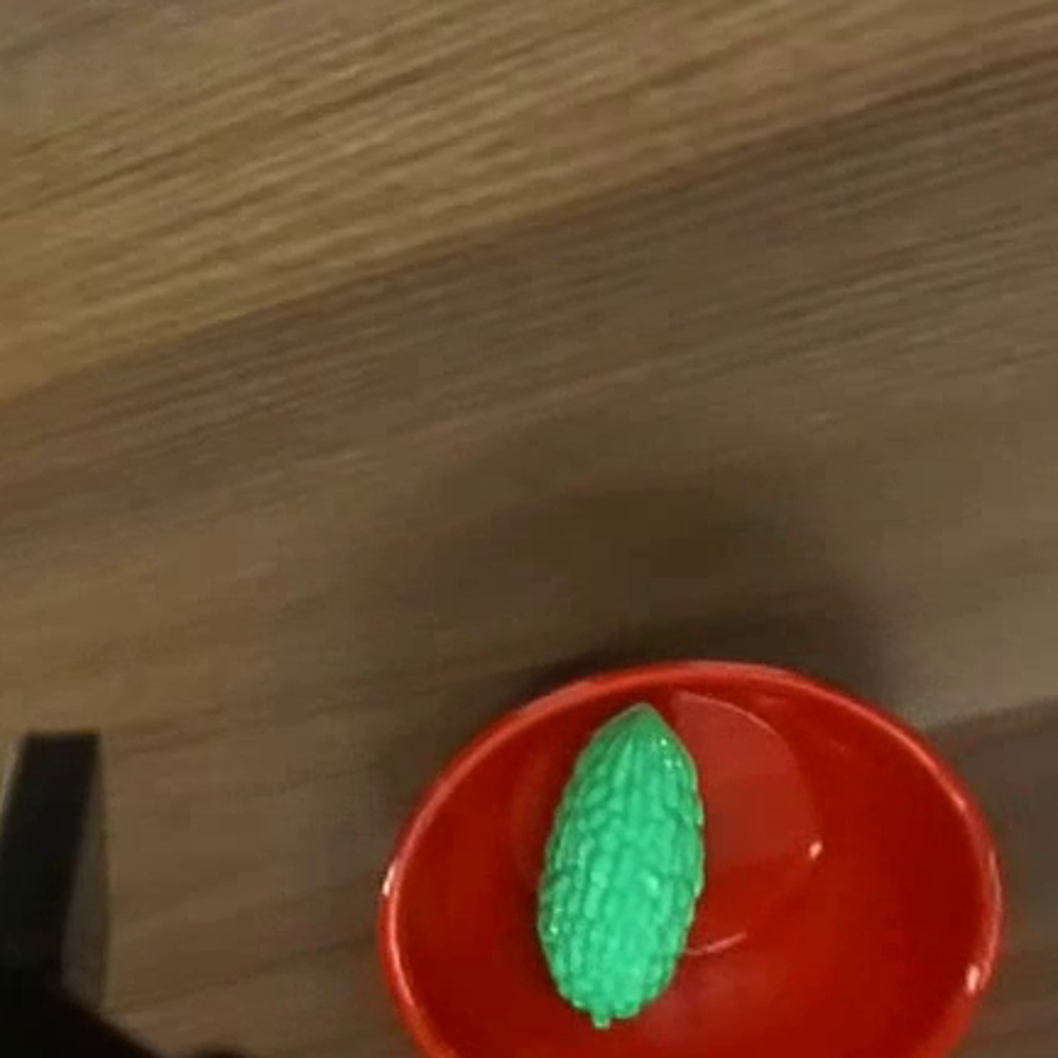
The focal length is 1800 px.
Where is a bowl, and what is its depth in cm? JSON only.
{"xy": [816, 1010], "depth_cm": 52.0}
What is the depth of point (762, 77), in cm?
43.6
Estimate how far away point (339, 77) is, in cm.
44.2
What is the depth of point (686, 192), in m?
0.449
